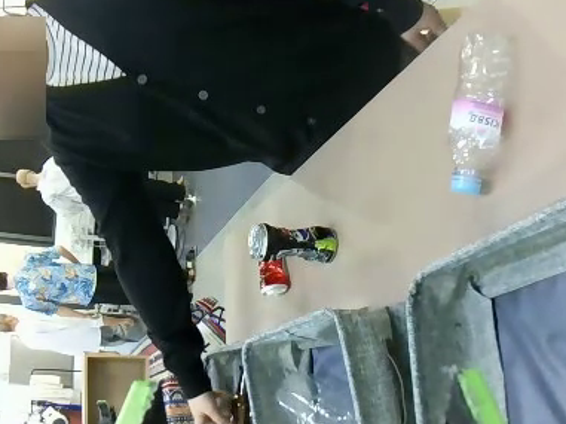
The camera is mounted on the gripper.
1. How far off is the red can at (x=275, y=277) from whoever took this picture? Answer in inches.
37.9 inches
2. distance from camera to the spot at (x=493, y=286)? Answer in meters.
0.507 meters
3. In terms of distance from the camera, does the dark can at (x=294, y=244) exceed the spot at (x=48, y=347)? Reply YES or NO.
NO
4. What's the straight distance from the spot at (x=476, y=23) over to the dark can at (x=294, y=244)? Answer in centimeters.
41.9 centimeters
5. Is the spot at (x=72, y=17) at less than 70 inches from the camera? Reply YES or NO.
YES
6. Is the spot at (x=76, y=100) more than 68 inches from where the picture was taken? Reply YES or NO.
NO
